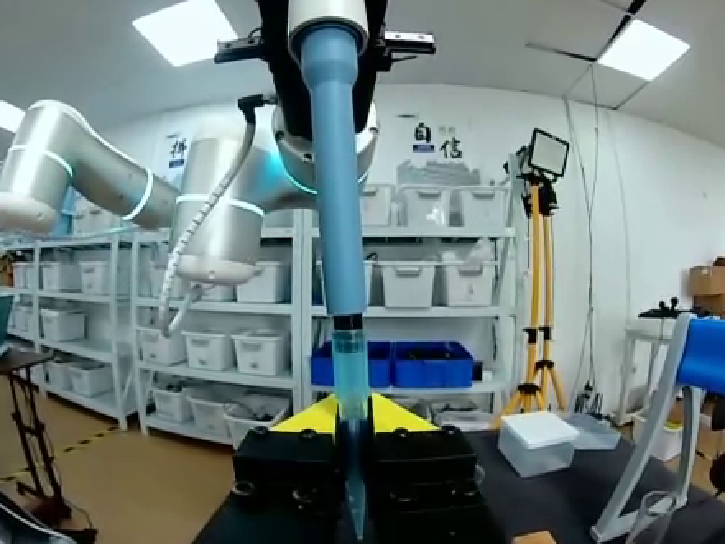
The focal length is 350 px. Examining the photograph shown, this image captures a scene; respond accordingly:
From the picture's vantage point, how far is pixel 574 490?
1.193 feet

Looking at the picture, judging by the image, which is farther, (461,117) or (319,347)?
(461,117)

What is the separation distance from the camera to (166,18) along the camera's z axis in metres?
1.403

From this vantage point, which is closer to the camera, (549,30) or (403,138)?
(549,30)

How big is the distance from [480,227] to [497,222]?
10.7 centimetres

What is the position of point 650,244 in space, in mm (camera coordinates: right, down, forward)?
(2472, -236, 2210)

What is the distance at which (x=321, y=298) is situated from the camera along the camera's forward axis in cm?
190.8

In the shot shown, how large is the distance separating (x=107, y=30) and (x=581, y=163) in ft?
11.776

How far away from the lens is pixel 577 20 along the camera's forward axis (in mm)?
1390

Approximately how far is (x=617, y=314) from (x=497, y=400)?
1262 mm

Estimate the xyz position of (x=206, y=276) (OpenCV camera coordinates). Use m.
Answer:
(-0.161, 0.005, 0.332)

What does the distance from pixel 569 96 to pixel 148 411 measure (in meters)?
4.129

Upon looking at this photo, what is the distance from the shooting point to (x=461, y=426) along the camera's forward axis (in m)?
1.703

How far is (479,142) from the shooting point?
2344mm

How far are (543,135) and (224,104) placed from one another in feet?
8.027

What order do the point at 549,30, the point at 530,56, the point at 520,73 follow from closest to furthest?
the point at 549,30
the point at 530,56
the point at 520,73

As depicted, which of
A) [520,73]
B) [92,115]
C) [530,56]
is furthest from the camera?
[92,115]

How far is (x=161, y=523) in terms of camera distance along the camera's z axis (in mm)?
1020

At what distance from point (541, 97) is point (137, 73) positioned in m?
3.252

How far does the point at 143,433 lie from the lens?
186.4cm

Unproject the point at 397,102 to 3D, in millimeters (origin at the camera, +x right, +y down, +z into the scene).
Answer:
(265, -1284, 2404)

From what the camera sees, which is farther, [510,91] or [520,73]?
[510,91]

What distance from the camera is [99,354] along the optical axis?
1.912 meters
